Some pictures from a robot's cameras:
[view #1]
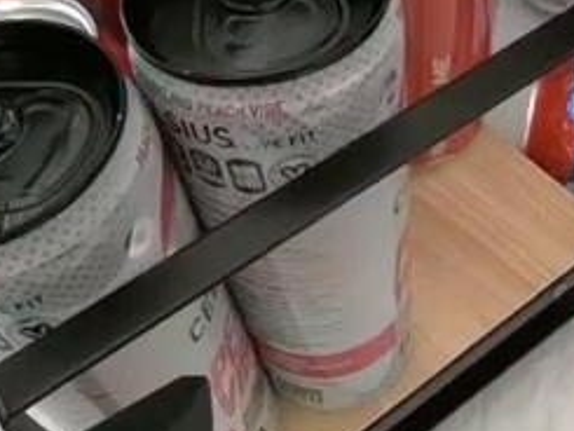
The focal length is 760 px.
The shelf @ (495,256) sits 0.286 meters from the camera.
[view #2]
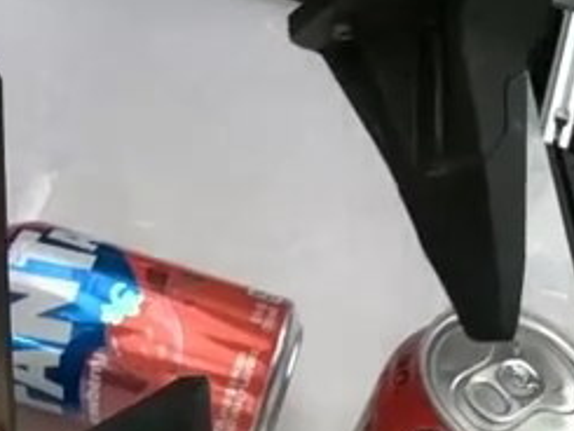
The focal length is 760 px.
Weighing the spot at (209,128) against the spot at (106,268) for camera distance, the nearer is the spot at (106,268).
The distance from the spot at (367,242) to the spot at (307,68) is 0.170 meters.
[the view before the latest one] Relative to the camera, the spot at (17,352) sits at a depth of 0.135 meters.
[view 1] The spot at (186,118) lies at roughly 0.148 meters from the camera.
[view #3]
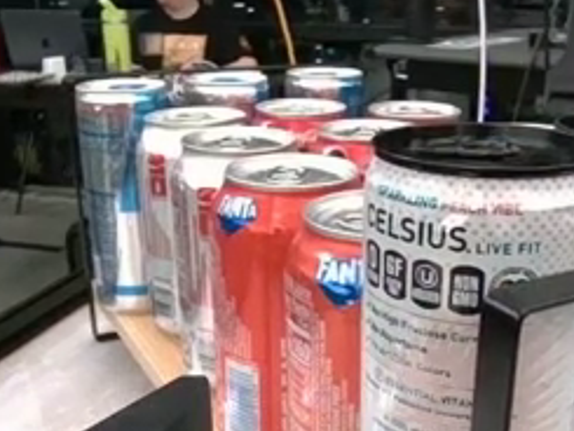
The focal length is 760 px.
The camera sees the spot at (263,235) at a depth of 0.277 meters.
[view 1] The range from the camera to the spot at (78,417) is 0.158 meters.
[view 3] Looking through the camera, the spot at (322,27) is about 3.442 meters away.
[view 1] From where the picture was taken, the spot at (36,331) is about 0.141 meters away.
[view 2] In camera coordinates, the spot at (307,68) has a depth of 0.532 meters.
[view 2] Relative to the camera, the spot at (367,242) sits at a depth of 0.410 meters.
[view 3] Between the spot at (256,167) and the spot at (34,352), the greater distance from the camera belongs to the spot at (34,352).
